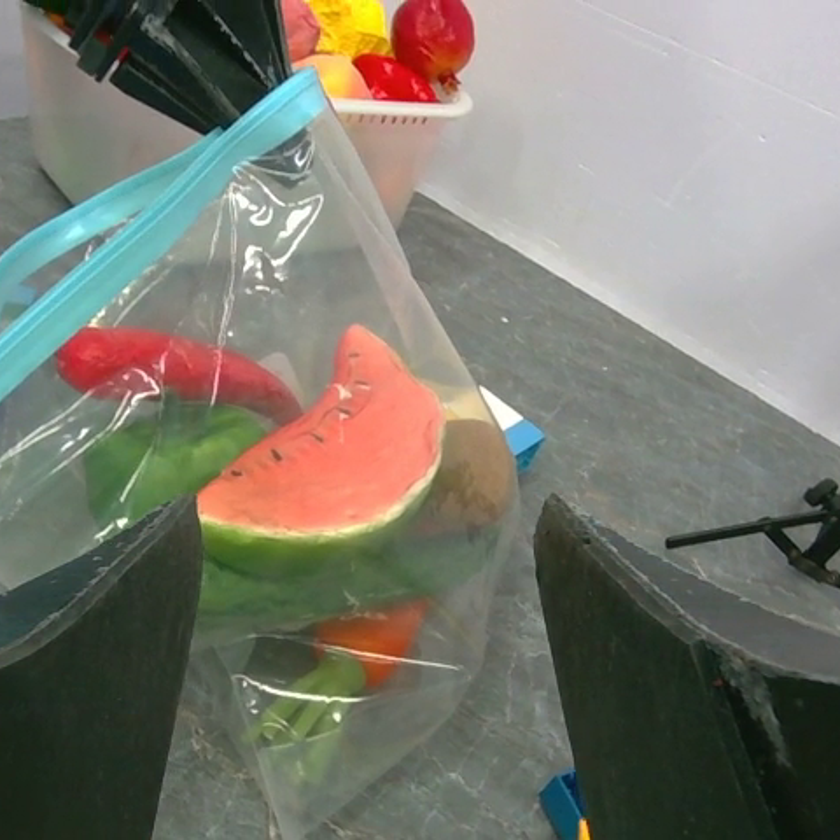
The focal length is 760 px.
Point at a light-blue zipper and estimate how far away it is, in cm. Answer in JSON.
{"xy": [170, 191], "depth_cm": 22.4}
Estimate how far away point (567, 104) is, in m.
0.760
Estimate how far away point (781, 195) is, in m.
0.675
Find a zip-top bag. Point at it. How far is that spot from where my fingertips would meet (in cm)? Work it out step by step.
Where the fingertips would meet: at (367, 507), depth ~ 15.0 cm
Zip-top bag: at (228, 368), depth ~ 28.0 cm
Ahead = object depth - fingertip depth = 28.0 - 15.0 = 13.0 cm
Right of the fingertips ~ -5.3 cm
Down from the fingertips ~ -3.7 cm
Distance = sqrt(ahead**2 + right**2 + down**2) = sqrt(13.0**2 + (-5.3)**2 + (-3.7)**2) = 14.5 cm
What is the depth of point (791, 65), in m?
0.637
